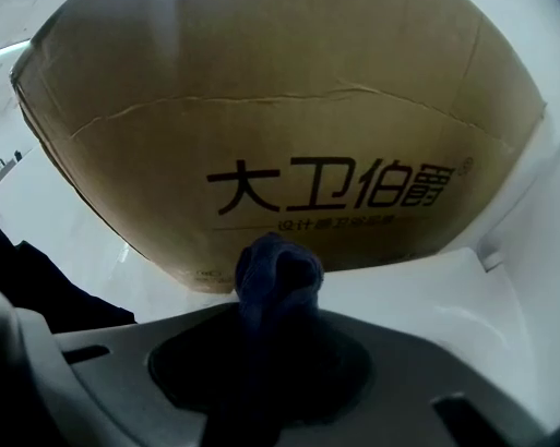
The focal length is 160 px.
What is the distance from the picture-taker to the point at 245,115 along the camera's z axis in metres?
0.127

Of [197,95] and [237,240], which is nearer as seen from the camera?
[197,95]

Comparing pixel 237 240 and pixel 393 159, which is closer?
pixel 393 159

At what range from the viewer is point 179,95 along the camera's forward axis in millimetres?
103

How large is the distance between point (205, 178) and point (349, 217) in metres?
0.204

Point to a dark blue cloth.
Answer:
[280,274]

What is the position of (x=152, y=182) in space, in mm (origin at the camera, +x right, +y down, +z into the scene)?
(-151, -50, 162)

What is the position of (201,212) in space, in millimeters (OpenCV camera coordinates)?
(-105, -16, 207)

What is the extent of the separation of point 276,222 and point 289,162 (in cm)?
9.4

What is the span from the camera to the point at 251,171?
6.74 inches

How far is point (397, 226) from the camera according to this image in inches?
10.66

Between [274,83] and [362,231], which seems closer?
[274,83]

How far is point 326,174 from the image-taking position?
0.601ft

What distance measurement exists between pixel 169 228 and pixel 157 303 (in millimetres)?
490

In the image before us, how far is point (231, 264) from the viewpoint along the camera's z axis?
0.327 m

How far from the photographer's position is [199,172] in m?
0.163

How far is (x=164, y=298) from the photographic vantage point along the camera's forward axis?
0.498m

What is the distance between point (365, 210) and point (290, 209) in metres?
0.112
